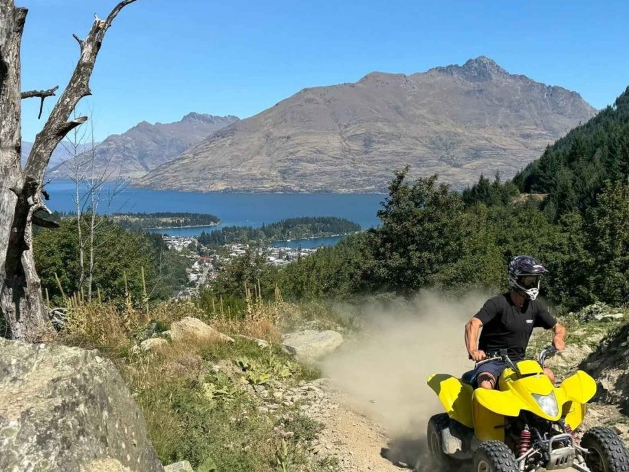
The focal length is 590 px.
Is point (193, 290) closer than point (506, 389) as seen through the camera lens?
No

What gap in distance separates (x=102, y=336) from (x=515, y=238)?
55605 mm

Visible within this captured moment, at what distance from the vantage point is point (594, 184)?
77.0 metres

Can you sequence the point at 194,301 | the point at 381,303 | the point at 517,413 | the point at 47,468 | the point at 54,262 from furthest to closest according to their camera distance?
the point at 54,262 → the point at 381,303 → the point at 194,301 → the point at 517,413 → the point at 47,468

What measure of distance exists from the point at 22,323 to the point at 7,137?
227cm

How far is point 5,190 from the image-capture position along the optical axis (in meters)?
7.19

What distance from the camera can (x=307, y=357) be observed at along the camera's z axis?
11240 mm

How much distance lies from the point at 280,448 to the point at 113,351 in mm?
3585

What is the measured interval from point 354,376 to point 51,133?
633cm

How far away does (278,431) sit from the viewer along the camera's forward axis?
24.1 feet

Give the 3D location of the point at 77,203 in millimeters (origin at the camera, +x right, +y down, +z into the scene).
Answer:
(-6425, -903, 16106)

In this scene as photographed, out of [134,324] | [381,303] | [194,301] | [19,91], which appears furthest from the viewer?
[381,303]

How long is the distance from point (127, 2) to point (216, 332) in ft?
18.7

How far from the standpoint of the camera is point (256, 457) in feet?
20.1

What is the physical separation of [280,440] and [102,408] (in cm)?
315

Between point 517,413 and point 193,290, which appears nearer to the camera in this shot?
point 517,413

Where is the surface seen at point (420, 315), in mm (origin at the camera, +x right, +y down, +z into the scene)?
(3702, 2747, 20691)

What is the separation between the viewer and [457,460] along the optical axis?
6.31 m

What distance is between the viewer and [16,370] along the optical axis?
4108 mm

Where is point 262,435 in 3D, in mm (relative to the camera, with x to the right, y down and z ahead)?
(-580, 2225, 6783)

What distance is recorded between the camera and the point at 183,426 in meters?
6.62

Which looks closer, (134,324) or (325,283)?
(134,324)

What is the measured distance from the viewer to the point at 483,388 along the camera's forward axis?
5.65 metres
